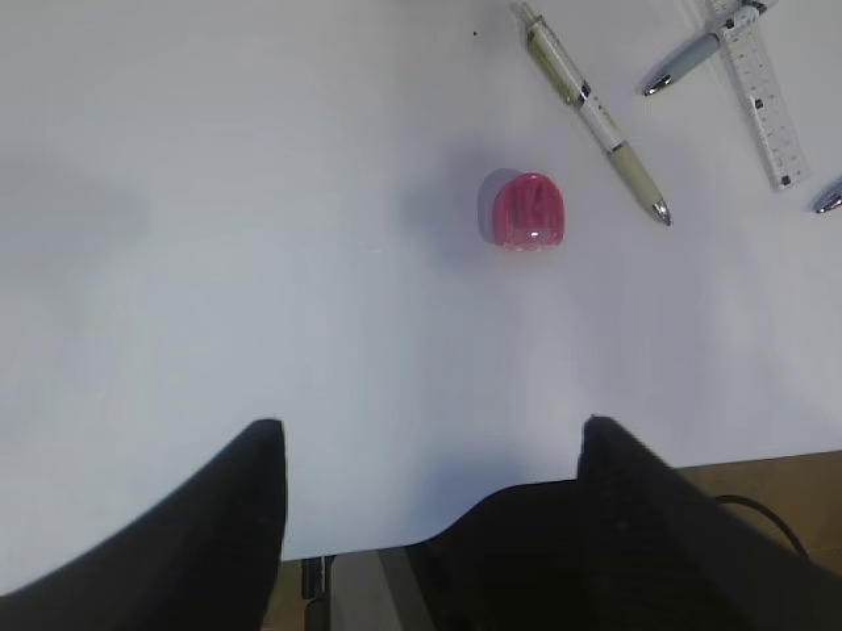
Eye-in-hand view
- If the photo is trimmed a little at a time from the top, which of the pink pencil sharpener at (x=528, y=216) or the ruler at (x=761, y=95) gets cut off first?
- The ruler
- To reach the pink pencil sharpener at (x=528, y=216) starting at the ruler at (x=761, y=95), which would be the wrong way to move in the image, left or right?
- Right
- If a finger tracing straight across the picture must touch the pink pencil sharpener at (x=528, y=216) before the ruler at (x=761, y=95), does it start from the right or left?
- Left
